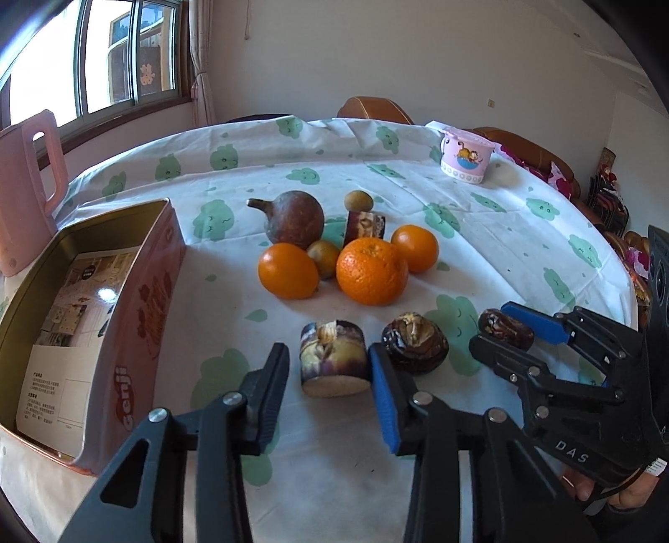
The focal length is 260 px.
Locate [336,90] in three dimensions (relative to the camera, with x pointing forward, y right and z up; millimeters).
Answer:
(1842, 87, 1788)

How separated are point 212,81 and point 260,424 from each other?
2.71m

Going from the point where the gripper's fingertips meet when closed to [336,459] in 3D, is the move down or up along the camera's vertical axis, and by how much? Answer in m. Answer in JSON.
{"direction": "down", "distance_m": 0.044}

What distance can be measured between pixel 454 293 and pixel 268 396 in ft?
0.51

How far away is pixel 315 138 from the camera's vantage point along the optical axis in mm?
362

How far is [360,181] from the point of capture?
1.018ft

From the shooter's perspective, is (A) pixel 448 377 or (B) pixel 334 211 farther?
(B) pixel 334 211

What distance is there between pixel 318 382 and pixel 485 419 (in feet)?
0.22

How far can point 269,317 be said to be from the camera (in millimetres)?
152

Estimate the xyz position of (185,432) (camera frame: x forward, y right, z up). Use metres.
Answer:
(0.061, -0.044, -0.046)

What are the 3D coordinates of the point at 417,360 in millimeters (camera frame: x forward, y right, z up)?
(118, 45, -37)

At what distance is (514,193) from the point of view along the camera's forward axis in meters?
0.34

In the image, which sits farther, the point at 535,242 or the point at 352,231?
the point at 535,242

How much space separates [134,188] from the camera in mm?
283

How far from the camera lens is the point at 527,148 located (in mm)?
1817

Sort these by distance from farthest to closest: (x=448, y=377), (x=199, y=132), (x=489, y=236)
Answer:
1. (x=199, y=132)
2. (x=489, y=236)
3. (x=448, y=377)

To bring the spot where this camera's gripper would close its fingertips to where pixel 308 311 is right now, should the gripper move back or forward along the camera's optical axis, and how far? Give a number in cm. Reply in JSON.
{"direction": "forward", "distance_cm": 2.7}

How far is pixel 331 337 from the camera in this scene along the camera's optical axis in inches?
4.27

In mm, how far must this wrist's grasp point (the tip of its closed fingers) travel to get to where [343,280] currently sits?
46

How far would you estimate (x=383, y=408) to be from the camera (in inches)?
3.16

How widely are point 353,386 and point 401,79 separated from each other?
2.65 metres

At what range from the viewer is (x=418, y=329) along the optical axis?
0.410ft

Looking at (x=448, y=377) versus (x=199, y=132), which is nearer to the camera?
(x=448, y=377)

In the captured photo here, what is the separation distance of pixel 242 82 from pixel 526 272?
8.470 feet

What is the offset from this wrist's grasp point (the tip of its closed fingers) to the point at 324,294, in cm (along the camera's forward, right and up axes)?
(3.9, -0.2, 2.9)

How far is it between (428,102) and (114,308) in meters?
2.76

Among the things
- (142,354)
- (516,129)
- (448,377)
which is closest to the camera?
(142,354)
